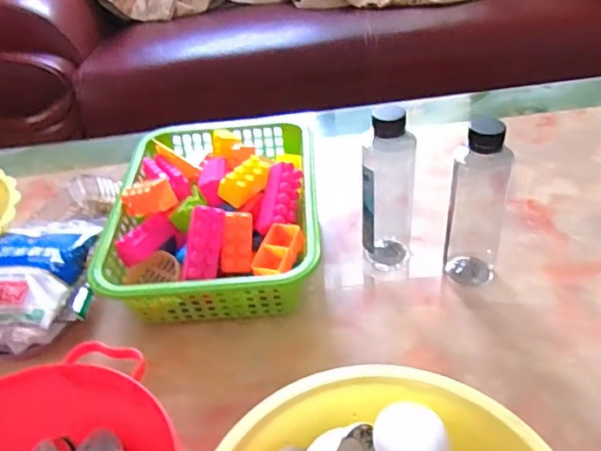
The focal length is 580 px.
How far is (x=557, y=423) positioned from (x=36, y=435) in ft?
1.390

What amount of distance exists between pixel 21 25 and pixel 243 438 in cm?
126.2

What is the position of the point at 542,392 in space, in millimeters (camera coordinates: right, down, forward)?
(209, 144, 497)

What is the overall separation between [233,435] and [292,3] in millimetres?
1263

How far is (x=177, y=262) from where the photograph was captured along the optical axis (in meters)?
0.578

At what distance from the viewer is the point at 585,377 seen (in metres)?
0.503

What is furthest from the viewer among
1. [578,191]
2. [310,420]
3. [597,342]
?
[578,191]

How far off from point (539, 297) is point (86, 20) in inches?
51.21

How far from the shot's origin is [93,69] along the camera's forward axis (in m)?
1.306

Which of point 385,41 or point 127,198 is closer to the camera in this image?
point 127,198

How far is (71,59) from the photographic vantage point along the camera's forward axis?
53.02 inches

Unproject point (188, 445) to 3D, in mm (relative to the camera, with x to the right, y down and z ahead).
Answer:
(-93, 183, 479)

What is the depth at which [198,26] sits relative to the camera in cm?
146.3

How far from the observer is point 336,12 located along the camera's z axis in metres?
1.403

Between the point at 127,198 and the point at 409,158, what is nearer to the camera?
the point at 409,158

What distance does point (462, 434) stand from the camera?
1.456 ft

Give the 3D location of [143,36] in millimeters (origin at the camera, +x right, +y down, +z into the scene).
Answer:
(-393, -475, 1448)

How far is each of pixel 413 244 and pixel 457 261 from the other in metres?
0.066

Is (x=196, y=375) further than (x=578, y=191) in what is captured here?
No

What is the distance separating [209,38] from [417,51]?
0.501 m

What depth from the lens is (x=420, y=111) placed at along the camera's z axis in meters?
0.881

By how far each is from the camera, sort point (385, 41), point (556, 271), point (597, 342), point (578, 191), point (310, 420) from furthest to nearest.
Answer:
point (385, 41) > point (578, 191) > point (556, 271) > point (597, 342) > point (310, 420)

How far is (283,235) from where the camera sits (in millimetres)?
591
